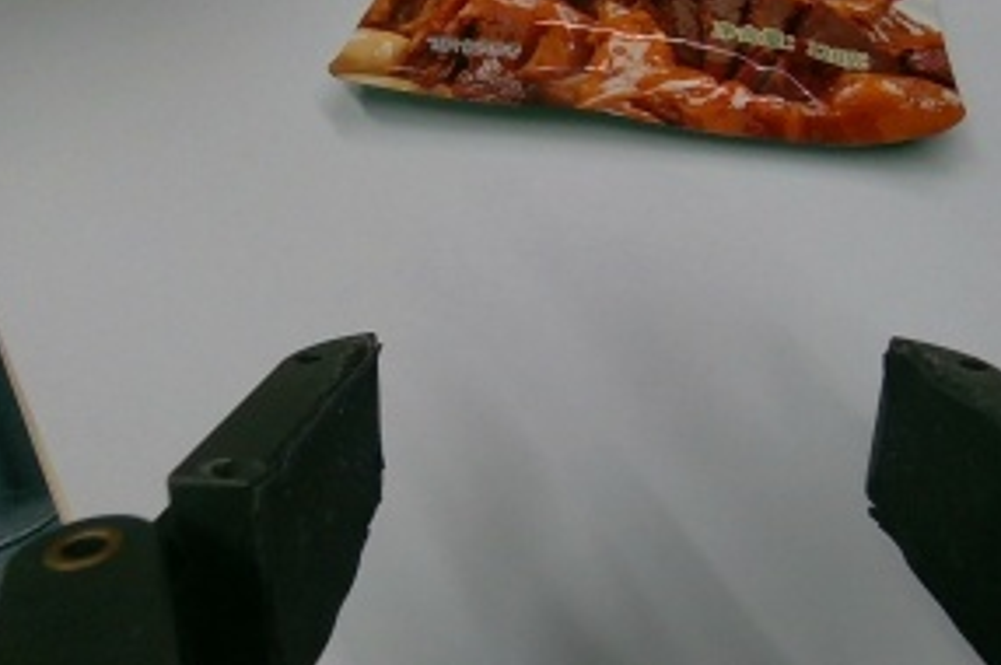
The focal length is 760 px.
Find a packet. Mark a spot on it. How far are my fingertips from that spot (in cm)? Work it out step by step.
Where the fingertips would meet: at (611, 369), depth ≈ 11.2 cm
Packet: at (729, 19), depth ≈ 20.8 cm
Ahead = object depth - fingertip depth = 20.8 - 11.2 = 9.6 cm
Right of the fingertips ≈ 4.0 cm
Down from the fingertips ≈ -9.0 cm
Straight-line distance = √(ahead² + right² + down²) = √(9.6² + 4.0² + (-9.0)²) = 13.8 cm
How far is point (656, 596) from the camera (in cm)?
13.7
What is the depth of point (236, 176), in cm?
20.2
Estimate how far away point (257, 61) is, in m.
0.229
